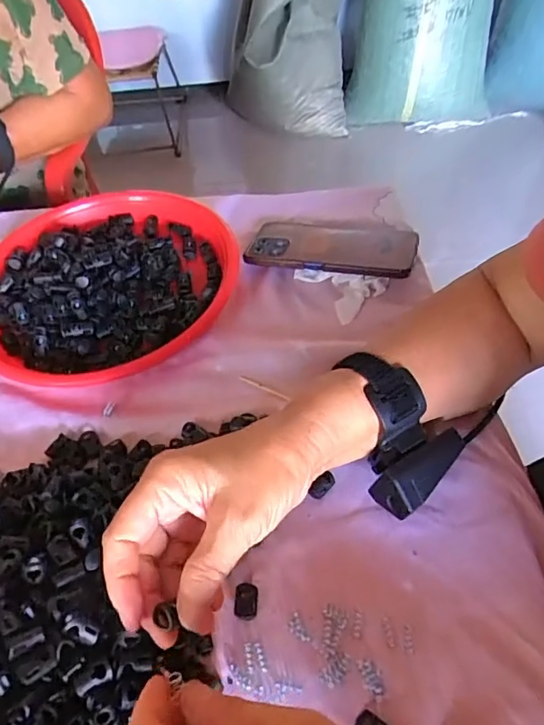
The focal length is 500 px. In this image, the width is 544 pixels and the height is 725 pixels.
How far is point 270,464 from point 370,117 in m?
1.57

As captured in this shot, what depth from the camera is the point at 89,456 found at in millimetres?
379

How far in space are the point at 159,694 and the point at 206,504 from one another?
3.35 inches

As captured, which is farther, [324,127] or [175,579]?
[324,127]

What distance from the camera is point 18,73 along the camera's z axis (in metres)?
0.62

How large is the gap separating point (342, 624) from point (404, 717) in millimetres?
55

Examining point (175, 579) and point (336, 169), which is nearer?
point (175, 579)

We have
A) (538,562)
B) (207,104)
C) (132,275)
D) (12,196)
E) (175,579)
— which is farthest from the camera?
(207,104)

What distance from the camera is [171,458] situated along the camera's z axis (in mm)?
265

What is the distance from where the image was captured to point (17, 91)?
0.64 meters

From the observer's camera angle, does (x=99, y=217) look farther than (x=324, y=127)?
No

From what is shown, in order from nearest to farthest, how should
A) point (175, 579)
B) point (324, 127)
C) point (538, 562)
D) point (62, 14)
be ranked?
point (175, 579) < point (538, 562) < point (62, 14) < point (324, 127)

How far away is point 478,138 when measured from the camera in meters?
1.60

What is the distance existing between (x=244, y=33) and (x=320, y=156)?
17.24 inches

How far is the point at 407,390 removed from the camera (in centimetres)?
31.5

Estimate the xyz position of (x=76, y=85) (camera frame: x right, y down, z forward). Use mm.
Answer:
(-251, -356, 638)

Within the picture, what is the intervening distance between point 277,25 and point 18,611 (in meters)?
1.50

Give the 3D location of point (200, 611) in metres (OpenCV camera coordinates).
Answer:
(-0.036, 0.123, 0.247)

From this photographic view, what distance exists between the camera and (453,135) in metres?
1.59

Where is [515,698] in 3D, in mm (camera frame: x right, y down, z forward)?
(135, 186, 275)

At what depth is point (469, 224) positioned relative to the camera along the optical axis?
5.607 ft

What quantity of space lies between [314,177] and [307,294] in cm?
136.3

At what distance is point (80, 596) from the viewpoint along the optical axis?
289 mm
